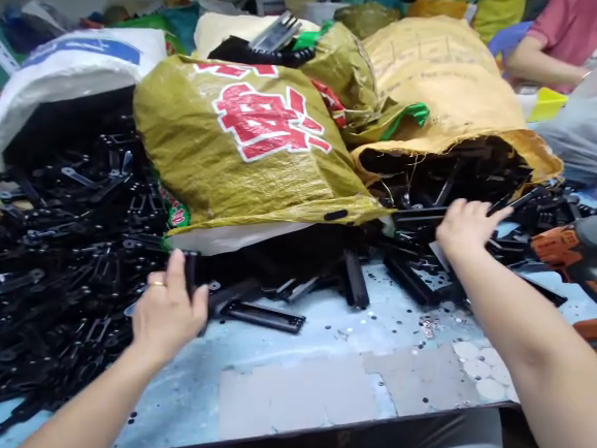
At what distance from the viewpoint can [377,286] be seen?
1.778 feet

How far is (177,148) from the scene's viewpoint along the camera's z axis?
51.4 cm

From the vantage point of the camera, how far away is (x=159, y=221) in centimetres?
59.6

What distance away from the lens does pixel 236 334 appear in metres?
0.474

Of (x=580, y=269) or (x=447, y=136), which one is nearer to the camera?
(x=580, y=269)

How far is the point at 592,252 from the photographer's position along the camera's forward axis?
386 mm

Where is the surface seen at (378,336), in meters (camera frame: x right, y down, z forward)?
(0.121, 0.223, 0.454)

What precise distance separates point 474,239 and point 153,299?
1.405ft

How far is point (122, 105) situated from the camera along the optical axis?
699 millimetres

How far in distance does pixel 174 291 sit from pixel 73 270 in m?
0.304

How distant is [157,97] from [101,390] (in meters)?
0.488

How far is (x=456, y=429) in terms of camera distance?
418 millimetres

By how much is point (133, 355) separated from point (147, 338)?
0.082 ft

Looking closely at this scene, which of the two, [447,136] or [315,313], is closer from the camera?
[315,313]

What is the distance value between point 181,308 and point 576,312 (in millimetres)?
588

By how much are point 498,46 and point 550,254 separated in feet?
5.550

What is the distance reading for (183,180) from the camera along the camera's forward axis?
1.688ft

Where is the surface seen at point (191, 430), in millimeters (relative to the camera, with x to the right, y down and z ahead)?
(-134, 336, 349)

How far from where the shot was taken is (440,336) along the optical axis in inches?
17.63

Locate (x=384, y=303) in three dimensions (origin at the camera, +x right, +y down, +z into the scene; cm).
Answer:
(14.1, 17.2, 51.1)
